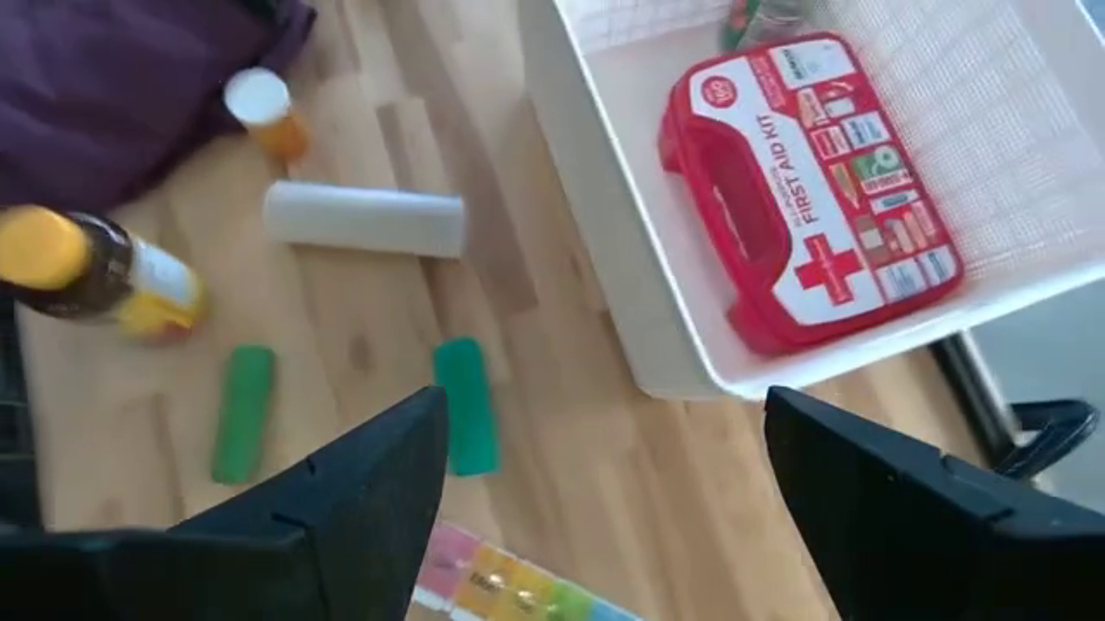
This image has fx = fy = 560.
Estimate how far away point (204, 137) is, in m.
0.500
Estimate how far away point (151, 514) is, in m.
0.426
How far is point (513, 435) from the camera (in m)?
0.460
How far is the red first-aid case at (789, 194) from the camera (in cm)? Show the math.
Real size ≈ 17.2 cm
Opposite edges: (708, 229), (902, 146)
Size in pixels = √((902 − 708)² + (229 − 146)²) = 211 px
Distance from the camera = focal length × real size ÷ size in pixels = 560 × 17.2 ÷ 211 = 45.6 cm
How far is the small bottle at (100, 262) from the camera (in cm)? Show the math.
Real size ≈ 6.6 cm
Opposite edges: (86, 319), (111, 222)
Size in pixels = √((111 − 86)² + (319 − 222)²) = 100 px
Distance from the camera = focal length × real size ÷ size in pixels = 560 × 6.6 ÷ 100 = 37.0 cm
